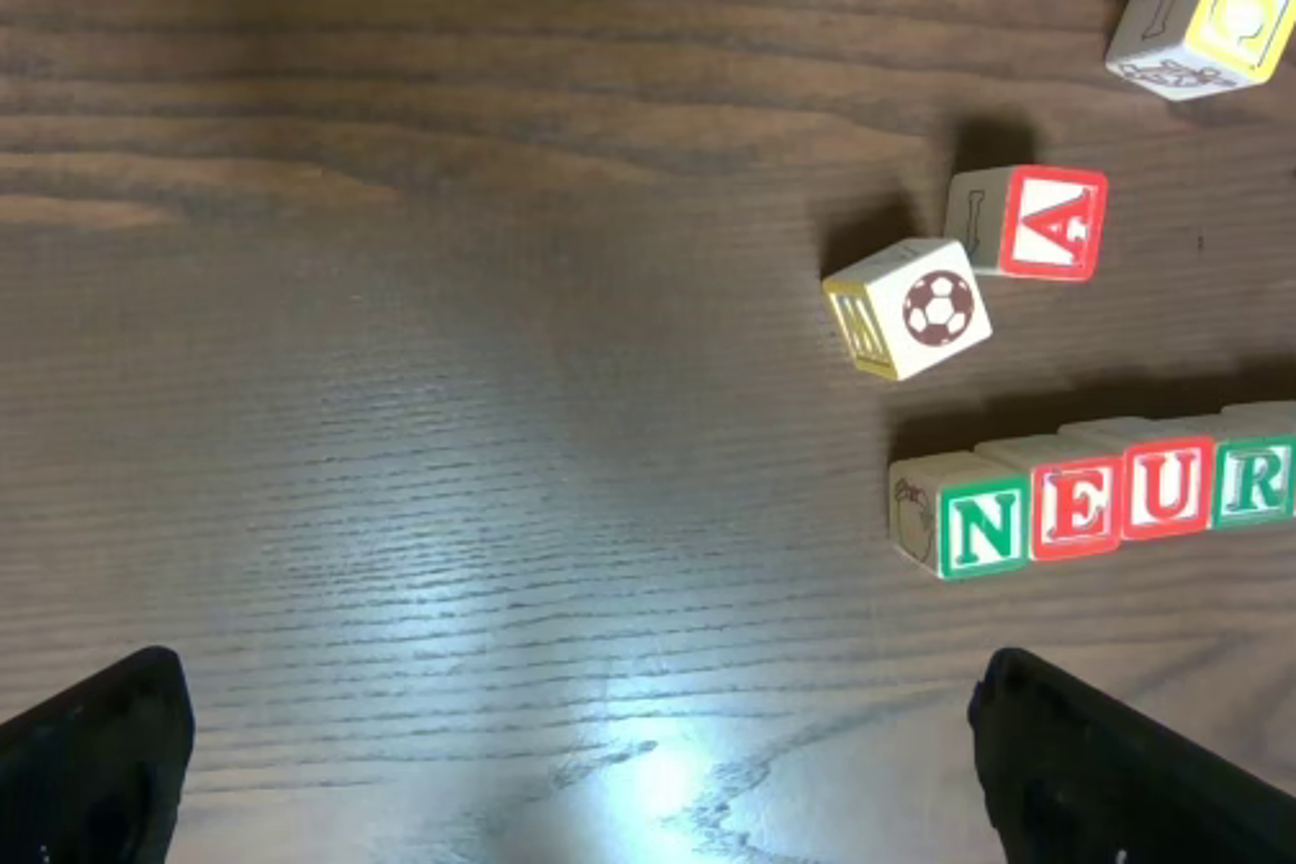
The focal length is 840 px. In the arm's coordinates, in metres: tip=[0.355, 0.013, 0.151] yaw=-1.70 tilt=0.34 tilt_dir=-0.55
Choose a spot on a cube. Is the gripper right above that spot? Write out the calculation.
Cube: at (1212, 16)
Spot straight below the gripper: (494, 438)
Gap right in the picture ≈ 0.195 m
Gap up in the picture ≈ 0.121 m
Picture right, in the arm's axes = (cos(yaw), sin(yaw)) = (cos(-1.70), sin(-1.70)) = (-0.129, -0.992)
Picture up, in the arm's axes = (-sin(yaw), cos(yaw)) = (0.992, -0.129)
Move = gap right * picture right + gap up * picture up = 0.195 * (-0.129, -0.992) + 0.121 * (0.992, -0.129) = (0.095, -0.209) m
New position = tip + move = (0.355, 0.013) + (0.095, -0.209) = (0.450, -0.196) m
Distance to move = sqrt(0.095^2 + (-0.209)^2) = 0.230 m
Lined up (within 0.02 m)? 0.230 >= 0.02, so no
